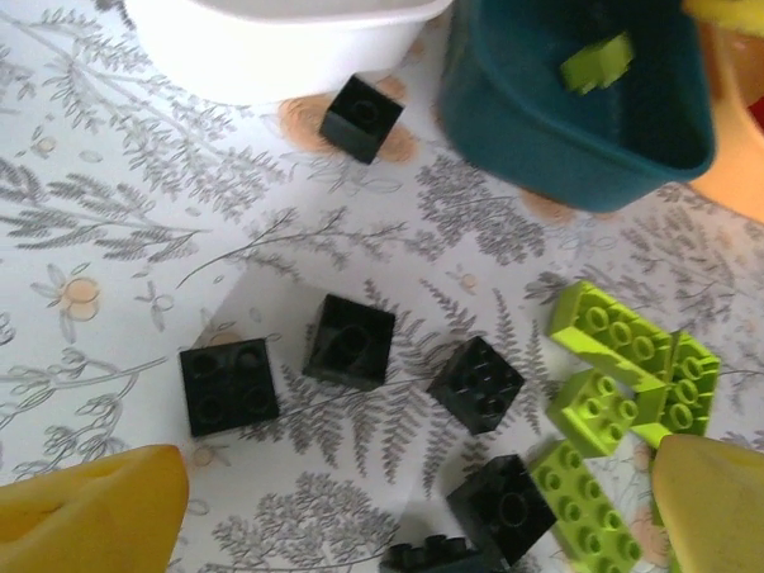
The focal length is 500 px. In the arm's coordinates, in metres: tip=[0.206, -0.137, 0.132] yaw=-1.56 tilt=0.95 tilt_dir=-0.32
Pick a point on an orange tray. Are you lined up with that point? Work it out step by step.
Orange tray: pixel (760, 170)
Spot straight below the gripper: (294, 489)
Offset right in the image ~ 0.280 m
Offset up in the image ~ 0.193 m
Image right, in the arm's axes = (cos(yaw), sin(yaw)) = (cos(-1.56), sin(-1.56)) = (0.011, -1.000)
Image up, in the arm's axes = (-sin(yaw), cos(yaw)) = (1.000, 0.011)
Move = offset right * image right + offset up * image up = 0.280 * (0.011, -1.000) + 0.193 * (1.000, 0.011) = (0.196, -0.278) m
New position = tip + move = (0.206, -0.137) + (0.196, -0.278) = (0.402, -0.415) m
Length of the move = sqrt(0.196**2 + (-0.278)**2) = 0.340 m
Lined up (within 0.02 m)? 0.340 >= 0.02, so no
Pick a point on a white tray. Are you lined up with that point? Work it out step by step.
White tray: pixel (278, 29)
Spot straight below the gripper: (294, 489)
Offset right in the image ~ -0.034 m
Offset up in the image ~ 0.165 m
Image right, in the arm's axes = (cos(yaw), sin(yaw)) = (cos(-1.56), sin(-1.56)) = (0.011, -1.000)
Image up, in the arm's axes = (-sin(yaw), cos(yaw)) = (1.000, 0.011)
Move = offset right * image right + offset up * image up = -0.034 * (0.011, -1.000) + 0.165 * (1.000, 0.011) = (0.165, 0.036) m
New position = tip + move = (0.206, -0.137) + (0.165, 0.036) = (0.371, -0.101) m
Length of the move = sqrt(0.165**2 + 0.036**2) = 0.169 m
Lined up (within 0.02 m)? 0.169 >= 0.02, so no
